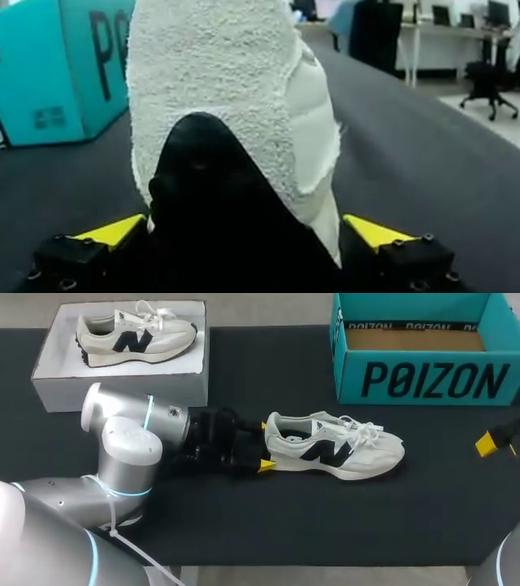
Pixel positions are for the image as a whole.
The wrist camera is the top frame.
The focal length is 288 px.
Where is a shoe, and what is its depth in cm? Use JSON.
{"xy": [218, 60], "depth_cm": 7.7}
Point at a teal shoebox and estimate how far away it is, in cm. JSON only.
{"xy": [34, 66], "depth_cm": 22.5}
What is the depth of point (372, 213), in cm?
13.8
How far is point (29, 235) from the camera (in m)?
0.131
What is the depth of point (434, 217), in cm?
12.6
